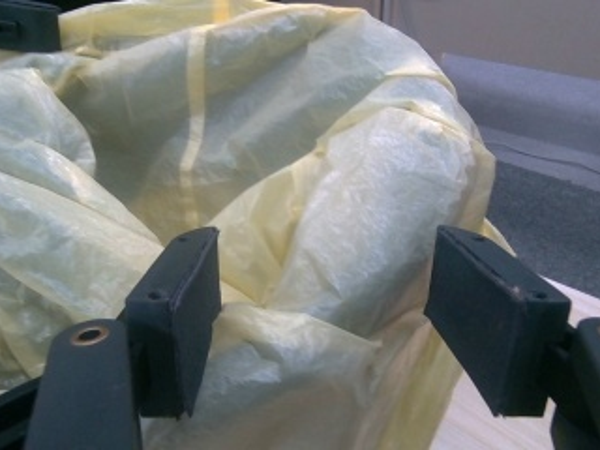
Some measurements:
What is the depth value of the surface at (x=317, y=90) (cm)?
about 21.4 centimetres
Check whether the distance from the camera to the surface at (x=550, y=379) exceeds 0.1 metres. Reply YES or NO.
NO
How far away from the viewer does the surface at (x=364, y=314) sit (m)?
about 0.100 metres
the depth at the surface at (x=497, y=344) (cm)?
about 7.7 centimetres
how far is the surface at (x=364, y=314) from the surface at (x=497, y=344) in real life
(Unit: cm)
about 3.1 centimetres
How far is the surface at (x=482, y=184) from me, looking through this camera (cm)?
about 13.6 centimetres
